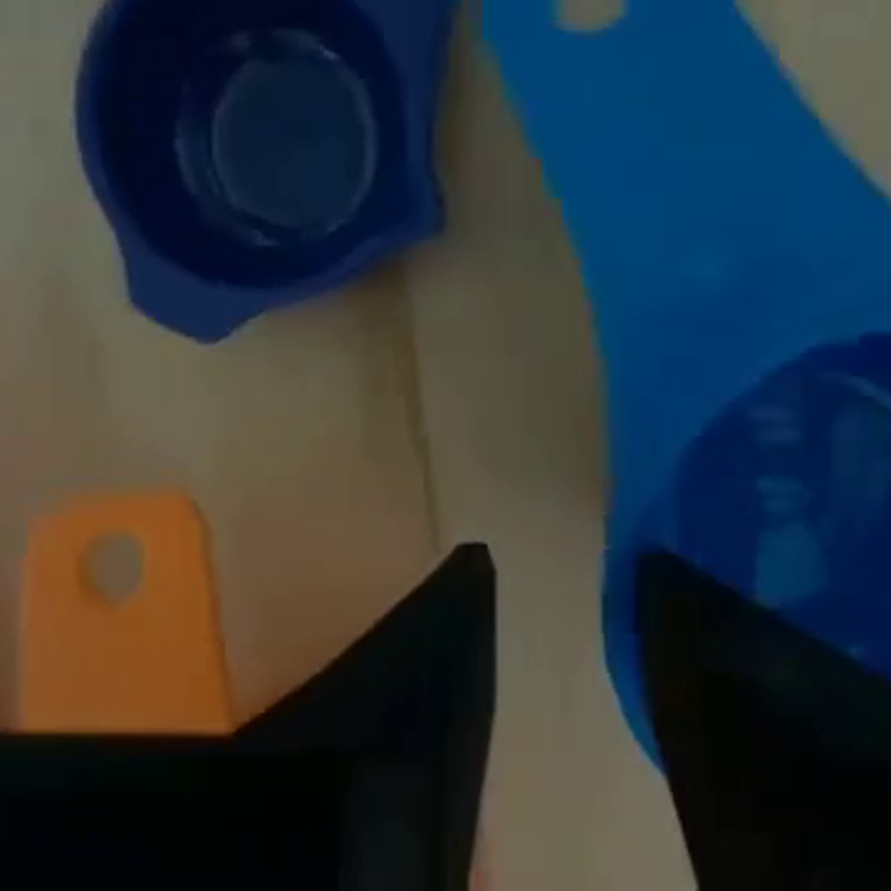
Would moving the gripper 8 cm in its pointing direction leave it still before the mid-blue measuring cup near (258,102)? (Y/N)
N
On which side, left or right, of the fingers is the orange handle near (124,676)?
left
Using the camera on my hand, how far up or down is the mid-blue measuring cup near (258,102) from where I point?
up by 7 cm
